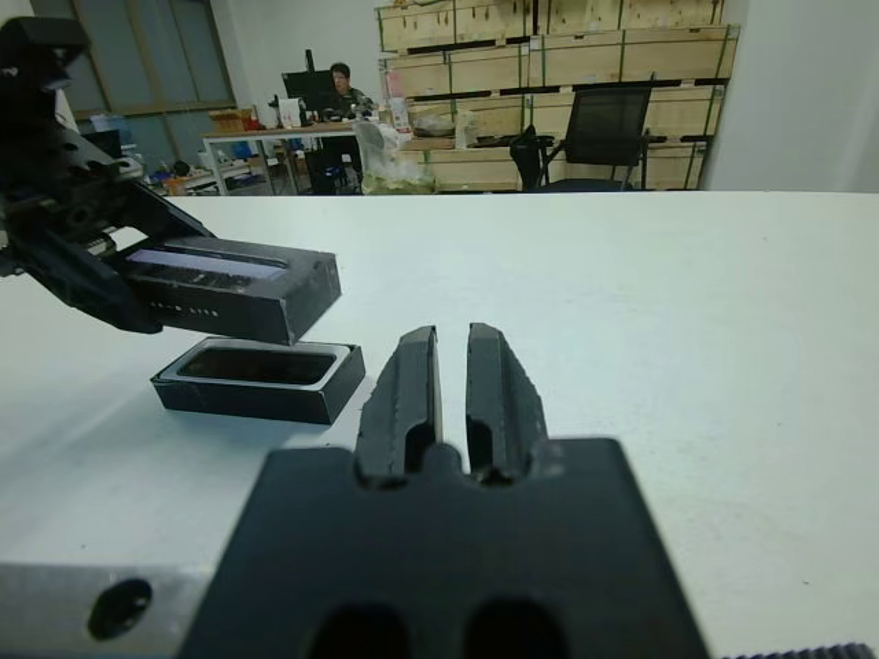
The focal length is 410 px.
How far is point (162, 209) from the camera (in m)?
0.241
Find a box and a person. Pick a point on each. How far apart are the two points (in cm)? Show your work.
Box: pixel (254, 383), depth ≈ 21.8 cm
Person: pixel (338, 83), depth ≈ 354.8 cm
Offset across the image ≈ 253.5 cm
Depth offset = 354.8 − 21.8 = 333.0 cm
Distance = √(offset across the image² + depth offset²) = √(253.5² + 333.0²) = 418.5 cm
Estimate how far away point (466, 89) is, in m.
2.706
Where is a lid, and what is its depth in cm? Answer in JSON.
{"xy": [227, 288], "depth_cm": 19.5}
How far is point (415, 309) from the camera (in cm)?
33.5
